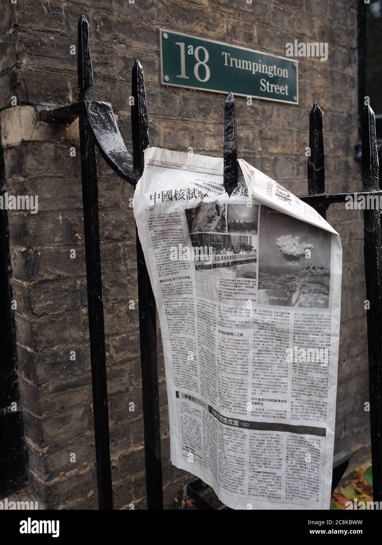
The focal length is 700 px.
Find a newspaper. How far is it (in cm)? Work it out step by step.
Pixel: (242, 327)
Endpoints: (204, 156), (281, 507)
Apparent size = sqrt((281 - 204)^2 + (507 - 156)^2) = 359 px
Physical size: about 50.4 cm
Distance from the camera = focal length * physical size / apparent size = 700 * 50.4 / 359 = 98.3 cm
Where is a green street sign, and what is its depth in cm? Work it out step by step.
Pixel: (226, 68)
Endpoints: (160, 52), (297, 85)
Apparent size = sqrt((297 - 160)^2 + (85 - 52)^2) = 141 px
Physical size: about 33.1 cm
Distance from the camera = focal length * physical size / apparent size = 700 * 33.1 / 141 = 164.3 cm
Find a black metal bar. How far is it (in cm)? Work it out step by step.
Pixel: (93, 275)
Endpoints: (82, 15), (104, 507)
Apparent size = sqrt((104 - 82)^2 + (507 - 15)^2) = 492 px
Physical size: about 77.7 cm
Distance from the camera = focal length * physical size / apparent size = 700 * 77.7 / 492 = 110.5 cm
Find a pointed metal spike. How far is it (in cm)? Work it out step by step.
Pixel: (139, 117)
Endpoints: (137, 59), (139, 177)
Apparent size = sqrt((139 - 137)^2 + (177 - 59)^2) = 118 px
Physical size: about 17.4 cm
Distance from the camera = focal length * physical size / apparent size = 700 * 17.4 / 118 = 103.2 cm
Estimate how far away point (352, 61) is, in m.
2.04
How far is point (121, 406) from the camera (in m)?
1.50
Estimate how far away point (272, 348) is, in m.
0.96
